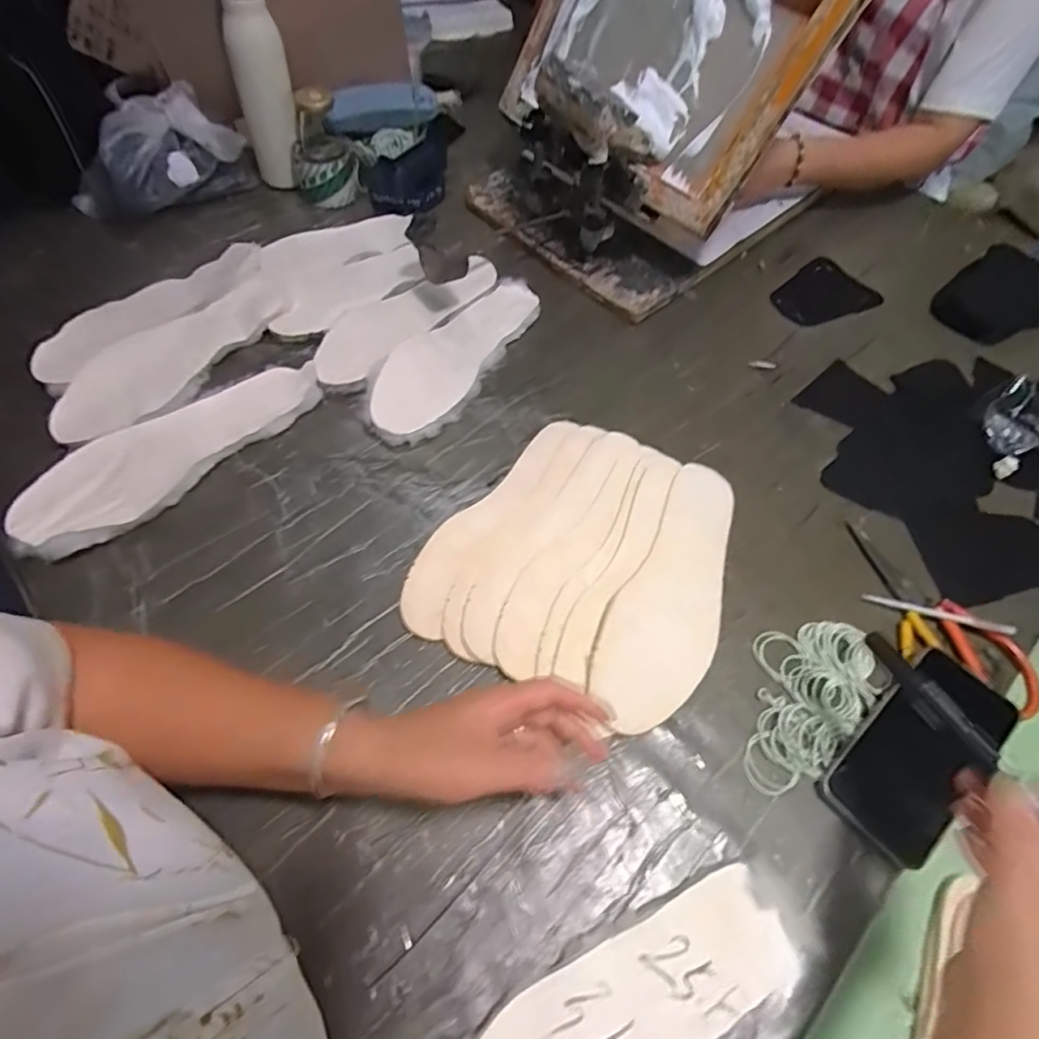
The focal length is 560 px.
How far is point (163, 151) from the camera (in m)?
0.681
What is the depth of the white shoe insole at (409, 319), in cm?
65.9
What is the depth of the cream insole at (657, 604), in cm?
48.5
